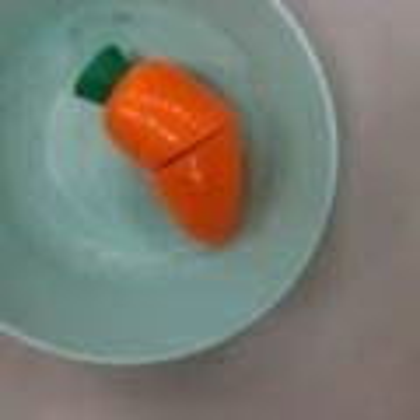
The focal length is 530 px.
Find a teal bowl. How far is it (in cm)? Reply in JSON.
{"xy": [92, 267], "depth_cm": 20.2}
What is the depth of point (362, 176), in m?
0.205
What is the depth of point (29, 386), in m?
0.228
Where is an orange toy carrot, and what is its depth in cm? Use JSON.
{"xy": [159, 117], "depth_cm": 16.6}
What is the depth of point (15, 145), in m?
0.198
